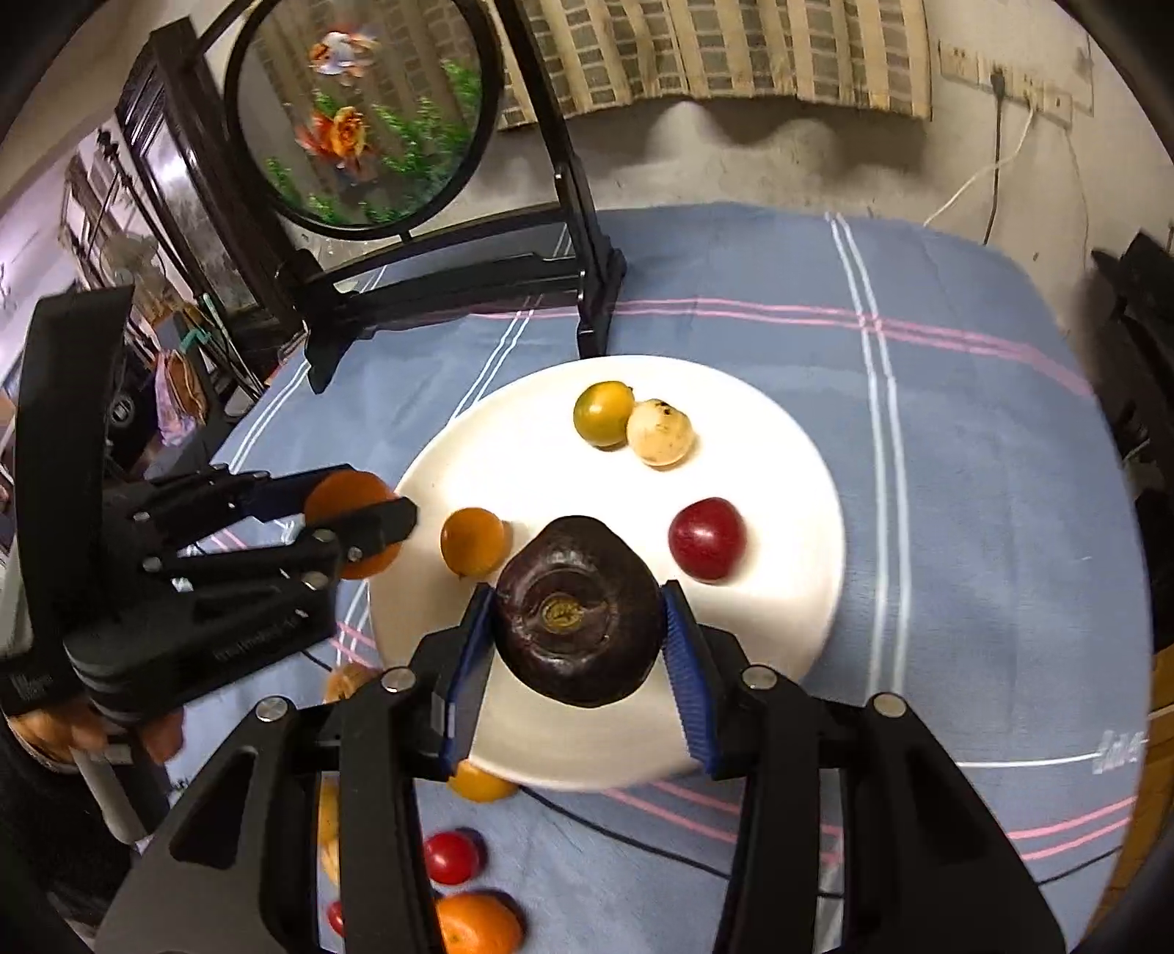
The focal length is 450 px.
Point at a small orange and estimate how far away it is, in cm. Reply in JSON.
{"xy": [473, 541], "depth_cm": 23.8}
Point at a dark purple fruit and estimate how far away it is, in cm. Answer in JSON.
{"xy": [579, 616], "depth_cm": 10.1}
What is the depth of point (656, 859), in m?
0.15
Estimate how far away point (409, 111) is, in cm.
25.0
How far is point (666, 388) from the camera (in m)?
0.28
